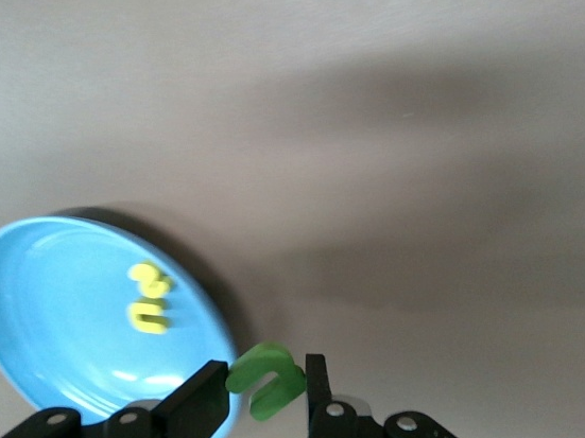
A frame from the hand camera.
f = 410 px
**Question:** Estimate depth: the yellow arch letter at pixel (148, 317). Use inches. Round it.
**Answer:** 10 inches or so.

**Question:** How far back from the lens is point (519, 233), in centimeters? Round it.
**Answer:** Depth: 19 centimeters.

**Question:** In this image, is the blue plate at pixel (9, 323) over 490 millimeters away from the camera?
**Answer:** No

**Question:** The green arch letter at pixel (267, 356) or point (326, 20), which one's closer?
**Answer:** Closer: the green arch letter at pixel (267, 356)

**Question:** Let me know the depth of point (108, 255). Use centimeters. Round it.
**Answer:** Close to 25 centimeters.

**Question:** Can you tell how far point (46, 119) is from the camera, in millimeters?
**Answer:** Roughly 233 millimeters.

